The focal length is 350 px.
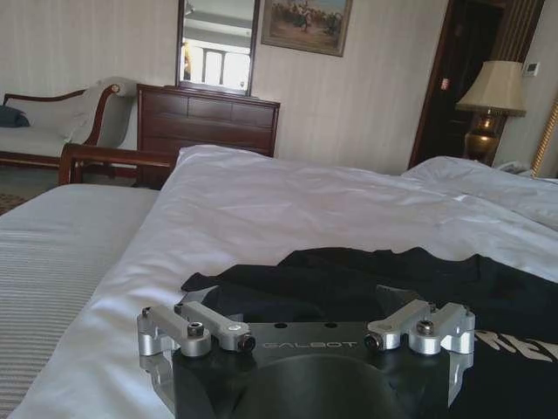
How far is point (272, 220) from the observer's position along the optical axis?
699mm

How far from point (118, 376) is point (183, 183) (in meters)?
0.714

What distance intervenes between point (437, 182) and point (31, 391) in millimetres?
1615

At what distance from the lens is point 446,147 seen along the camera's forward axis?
139.17 inches

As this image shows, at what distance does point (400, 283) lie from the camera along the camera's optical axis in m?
0.486

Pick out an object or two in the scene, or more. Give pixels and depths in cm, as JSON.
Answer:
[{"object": "black sleeve", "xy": [331, 274], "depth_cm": 45.7}]

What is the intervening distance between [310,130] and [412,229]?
2.860 meters

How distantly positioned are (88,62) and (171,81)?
71.6cm

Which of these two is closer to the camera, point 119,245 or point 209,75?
point 119,245

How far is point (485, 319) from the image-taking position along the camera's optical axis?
1.515ft

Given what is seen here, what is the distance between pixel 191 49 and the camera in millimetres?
3066

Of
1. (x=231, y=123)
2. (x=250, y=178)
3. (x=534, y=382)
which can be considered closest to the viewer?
(x=534, y=382)

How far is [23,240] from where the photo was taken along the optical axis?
84.6 centimetres

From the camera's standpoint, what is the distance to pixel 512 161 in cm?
240.4

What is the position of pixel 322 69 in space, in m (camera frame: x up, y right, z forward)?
(1.408, 0.400, 3.335)

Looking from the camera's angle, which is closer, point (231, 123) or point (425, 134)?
point (231, 123)

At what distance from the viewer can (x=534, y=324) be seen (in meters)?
0.466

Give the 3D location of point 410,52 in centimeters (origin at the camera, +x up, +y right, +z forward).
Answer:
(160.9, 128.7, 340.7)
